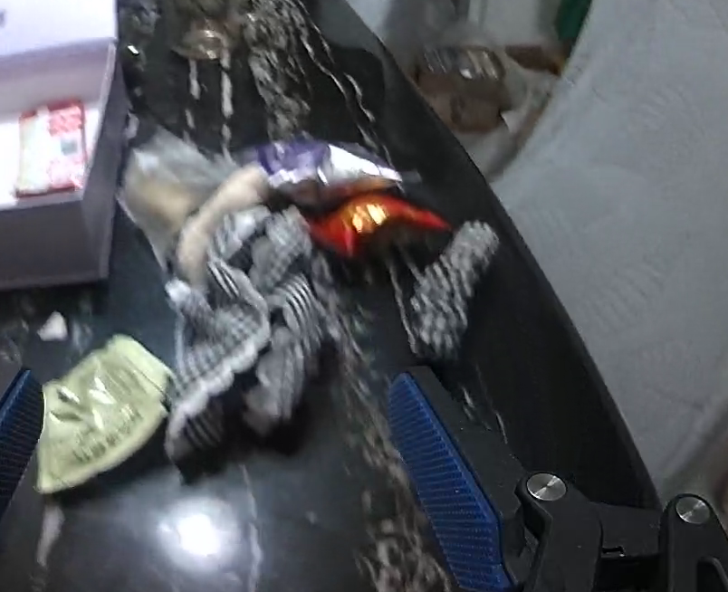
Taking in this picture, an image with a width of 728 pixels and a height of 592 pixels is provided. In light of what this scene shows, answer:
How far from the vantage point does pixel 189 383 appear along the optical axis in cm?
21.2

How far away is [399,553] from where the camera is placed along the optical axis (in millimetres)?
212

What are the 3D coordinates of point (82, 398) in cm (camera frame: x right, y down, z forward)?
(-12.2, 4.9, 22.3)

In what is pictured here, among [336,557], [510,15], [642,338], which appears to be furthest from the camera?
[510,15]

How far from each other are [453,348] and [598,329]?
318 millimetres

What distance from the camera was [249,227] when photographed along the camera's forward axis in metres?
0.241

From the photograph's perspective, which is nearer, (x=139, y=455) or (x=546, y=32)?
(x=139, y=455)

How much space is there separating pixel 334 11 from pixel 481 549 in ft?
2.183

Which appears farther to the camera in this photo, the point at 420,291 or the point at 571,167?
the point at 571,167

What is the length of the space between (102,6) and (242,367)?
0.366 metres

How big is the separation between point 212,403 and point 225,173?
14.8cm

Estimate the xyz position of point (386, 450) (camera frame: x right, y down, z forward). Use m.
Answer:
(0.012, 0.069, 0.245)

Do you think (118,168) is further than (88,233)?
Yes

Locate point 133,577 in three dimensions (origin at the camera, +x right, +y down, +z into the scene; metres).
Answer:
(-0.083, 0.116, 0.189)

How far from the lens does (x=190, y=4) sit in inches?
17.89

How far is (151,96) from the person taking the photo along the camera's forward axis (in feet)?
1.455

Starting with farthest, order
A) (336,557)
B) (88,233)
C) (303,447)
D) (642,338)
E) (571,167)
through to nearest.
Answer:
(571,167), (642,338), (88,233), (303,447), (336,557)

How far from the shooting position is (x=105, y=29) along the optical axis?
38.8 centimetres

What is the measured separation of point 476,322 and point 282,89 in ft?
0.948

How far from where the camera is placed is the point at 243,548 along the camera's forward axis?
20.5cm

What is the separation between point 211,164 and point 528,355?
21.0 centimetres

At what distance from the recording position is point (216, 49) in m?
0.504

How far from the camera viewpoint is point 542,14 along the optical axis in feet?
6.621
